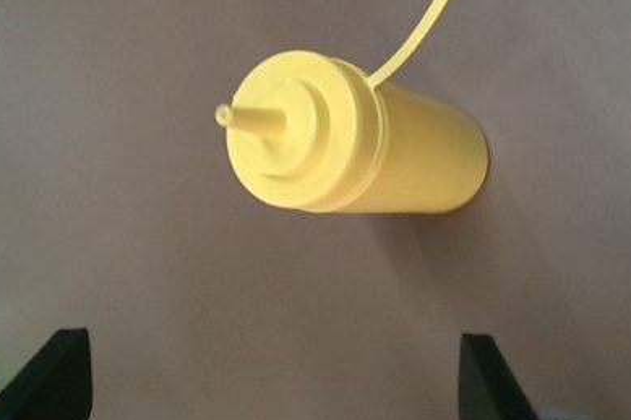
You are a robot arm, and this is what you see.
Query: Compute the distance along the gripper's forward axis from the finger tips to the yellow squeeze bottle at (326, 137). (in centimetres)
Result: about 7.3cm
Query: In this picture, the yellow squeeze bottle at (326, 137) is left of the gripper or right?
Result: right
